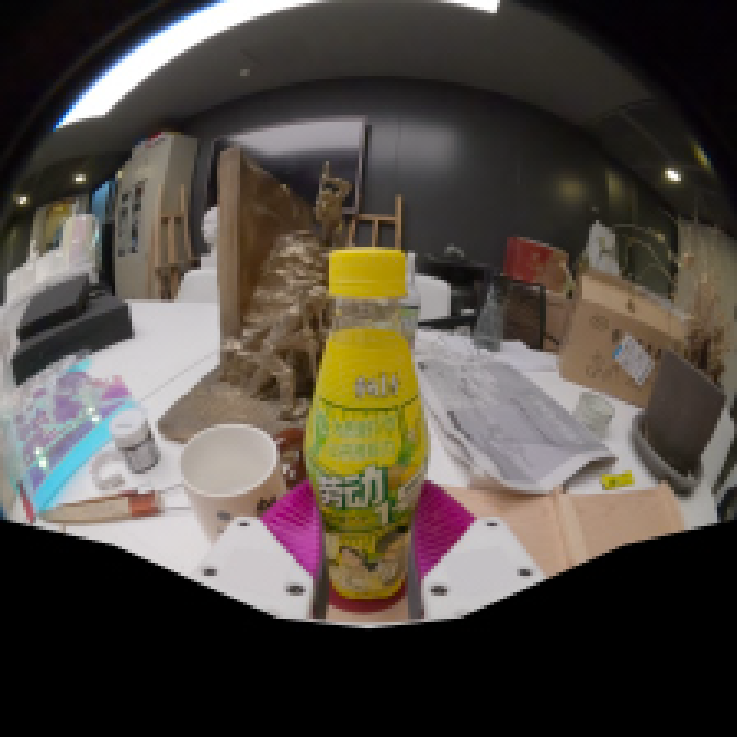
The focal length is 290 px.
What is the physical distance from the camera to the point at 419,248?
83.12 inches

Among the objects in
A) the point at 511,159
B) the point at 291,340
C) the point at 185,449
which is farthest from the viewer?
the point at 511,159

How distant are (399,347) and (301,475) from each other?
0.733 ft

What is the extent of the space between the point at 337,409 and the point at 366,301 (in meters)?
0.040

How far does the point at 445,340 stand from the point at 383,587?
0.689 meters

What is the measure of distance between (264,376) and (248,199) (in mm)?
266

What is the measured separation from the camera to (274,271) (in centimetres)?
42.8

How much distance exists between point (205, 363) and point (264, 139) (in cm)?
243.4

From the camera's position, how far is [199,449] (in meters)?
0.206

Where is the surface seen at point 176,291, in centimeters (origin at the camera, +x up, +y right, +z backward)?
(72.2, -182.4, -219.9)

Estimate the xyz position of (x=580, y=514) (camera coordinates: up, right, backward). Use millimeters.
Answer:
(-180, 259, -240)

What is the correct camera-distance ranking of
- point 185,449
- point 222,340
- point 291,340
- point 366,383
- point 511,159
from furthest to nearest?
1. point 511,159
2. point 222,340
3. point 291,340
4. point 185,449
5. point 366,383

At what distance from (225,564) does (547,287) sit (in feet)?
6.824

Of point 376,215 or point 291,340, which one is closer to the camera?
point 291,340

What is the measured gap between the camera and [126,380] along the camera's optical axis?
1.380ft

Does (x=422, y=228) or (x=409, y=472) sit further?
(x=422, y=228)

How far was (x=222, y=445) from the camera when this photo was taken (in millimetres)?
224

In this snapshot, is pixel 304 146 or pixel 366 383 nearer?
pixel 366 383

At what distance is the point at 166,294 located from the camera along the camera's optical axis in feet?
7.103

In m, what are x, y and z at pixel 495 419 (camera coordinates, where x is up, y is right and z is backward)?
(-0.084, 0.204, -0.431)

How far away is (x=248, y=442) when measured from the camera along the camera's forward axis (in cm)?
22.9

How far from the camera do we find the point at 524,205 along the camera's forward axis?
5.962 ft

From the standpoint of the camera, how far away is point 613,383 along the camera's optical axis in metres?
0.533
